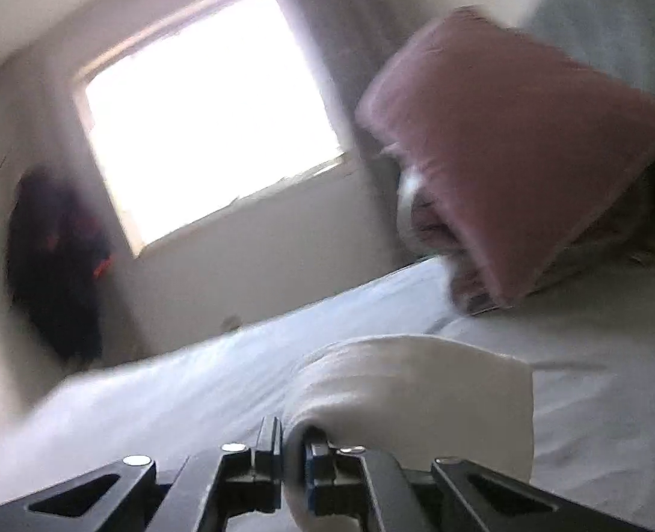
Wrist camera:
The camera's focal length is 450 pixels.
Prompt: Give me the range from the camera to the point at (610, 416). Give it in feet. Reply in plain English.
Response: The depth is 1.1 ft.

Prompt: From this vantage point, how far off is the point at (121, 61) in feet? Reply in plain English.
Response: Around 7.8 ft.

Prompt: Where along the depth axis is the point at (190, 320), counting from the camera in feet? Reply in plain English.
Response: About 8.2 ft.

